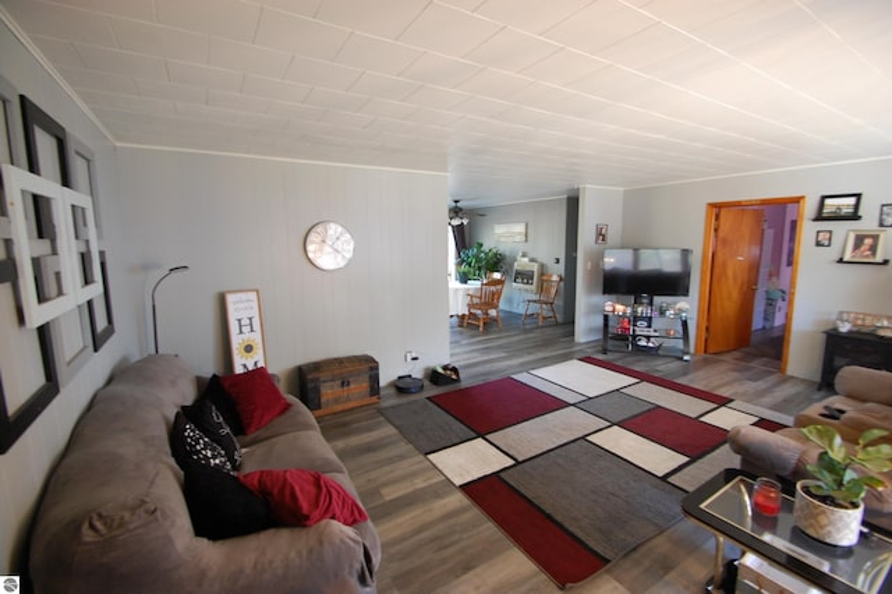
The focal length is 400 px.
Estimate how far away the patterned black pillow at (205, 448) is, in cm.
183.2
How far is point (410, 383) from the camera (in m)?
4.383
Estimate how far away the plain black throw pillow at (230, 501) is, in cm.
142.4
